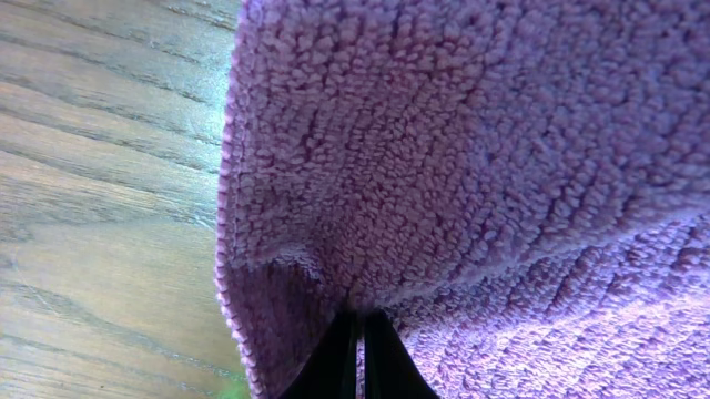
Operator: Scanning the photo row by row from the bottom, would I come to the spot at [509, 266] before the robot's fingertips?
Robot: no
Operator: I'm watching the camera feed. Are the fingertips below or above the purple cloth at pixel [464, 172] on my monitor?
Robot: below
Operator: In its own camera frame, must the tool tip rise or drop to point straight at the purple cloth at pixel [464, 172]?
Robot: up
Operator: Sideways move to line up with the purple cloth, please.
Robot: right: 2.0 cm
